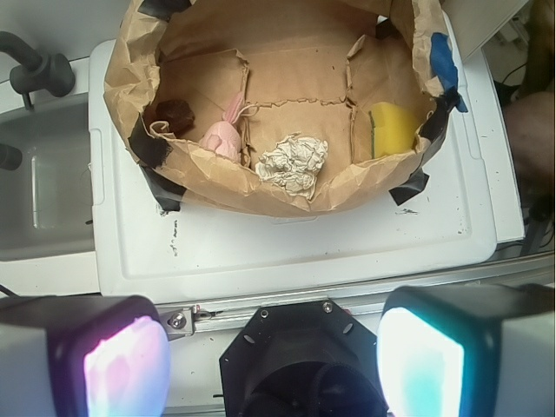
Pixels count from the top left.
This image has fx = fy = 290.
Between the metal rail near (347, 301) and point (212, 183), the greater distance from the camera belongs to the metal rail near (347, 301).
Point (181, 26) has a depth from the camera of 0.265 meters.
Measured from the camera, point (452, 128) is 0.293 meters away.
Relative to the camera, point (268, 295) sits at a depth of 0.285 meters.
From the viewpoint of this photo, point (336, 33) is 0.298 meters away.
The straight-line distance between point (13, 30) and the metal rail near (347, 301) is 0.449 meters.
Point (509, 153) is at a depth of 0.287 meters.
